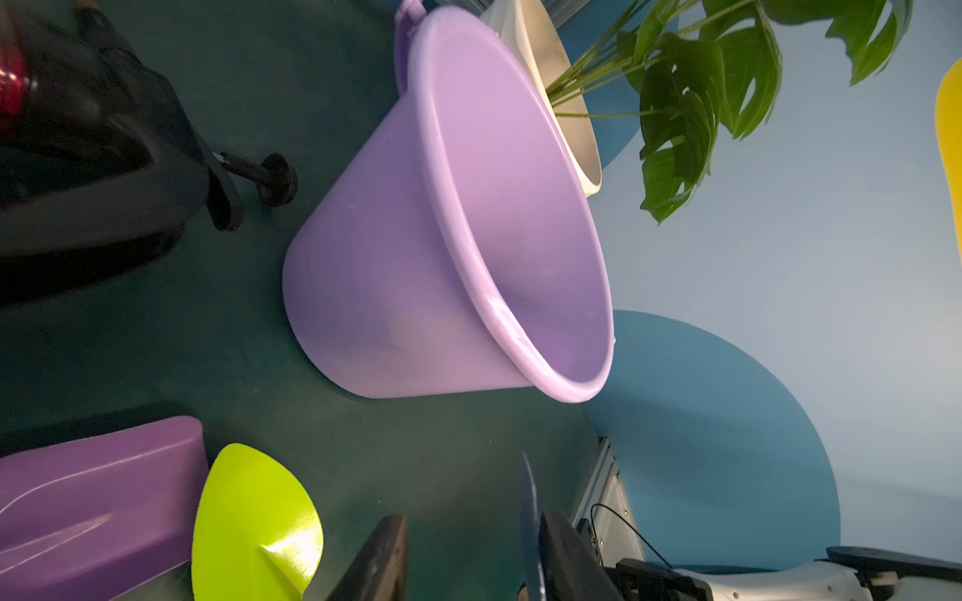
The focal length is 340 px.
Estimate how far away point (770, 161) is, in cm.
48.1
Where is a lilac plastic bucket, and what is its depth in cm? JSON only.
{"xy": [446, 278], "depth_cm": 13.3}
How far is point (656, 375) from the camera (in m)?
0.631
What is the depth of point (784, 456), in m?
0.560
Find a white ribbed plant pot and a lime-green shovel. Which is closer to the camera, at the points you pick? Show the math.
White ribbed plant pot: at (519, 19), depth ≈ 27.6 cm
Lime-green shovel: at (258, 537), depth ≈ 19.2 cm
Comparison: 19.2 < 27.6
Answer: lime-green shovel
